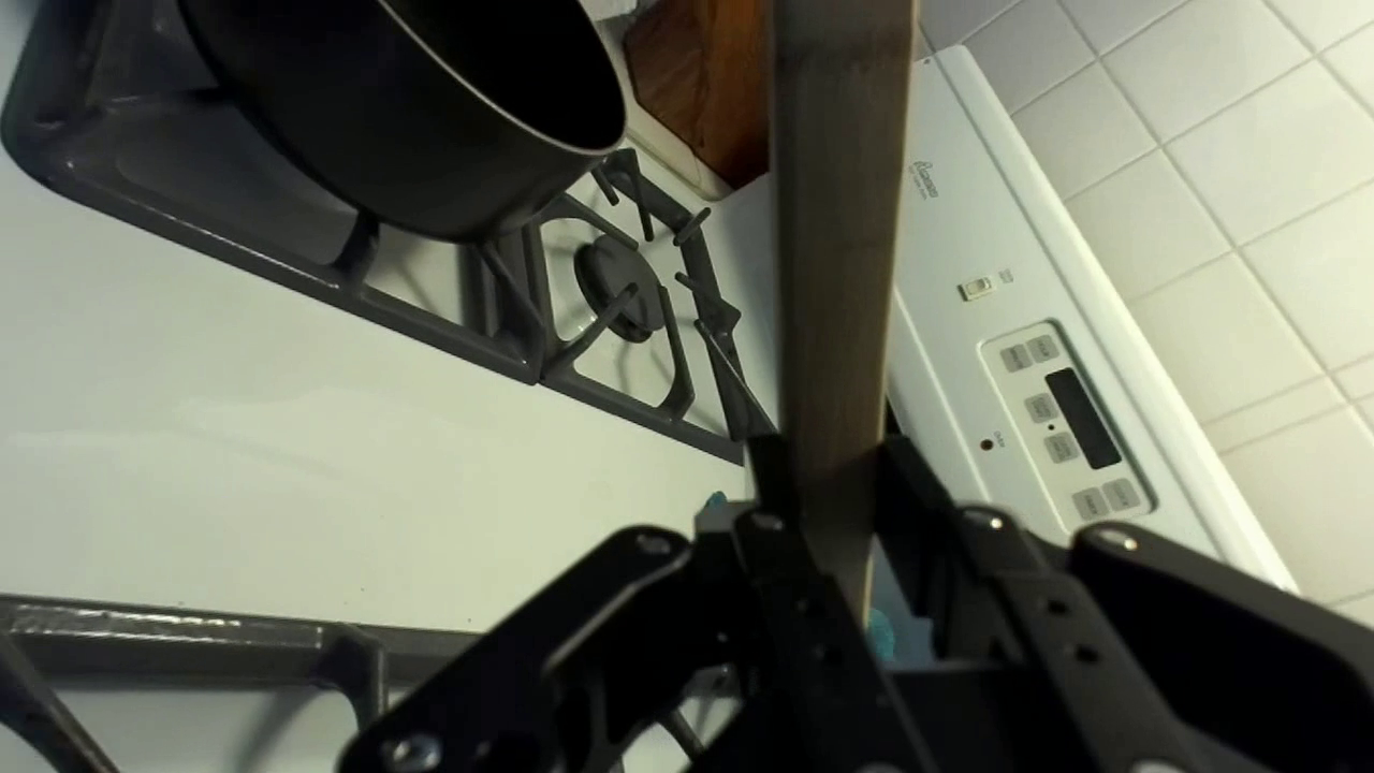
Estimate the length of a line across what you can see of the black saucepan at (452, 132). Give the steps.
Actual span ≈ 15.6 cm
Endpoints: (265, 132), (623, 132)
Apparent span = 623 − 265 = 358 px
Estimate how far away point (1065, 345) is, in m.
0.533
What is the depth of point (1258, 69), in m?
0.609
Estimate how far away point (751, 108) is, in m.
0.741
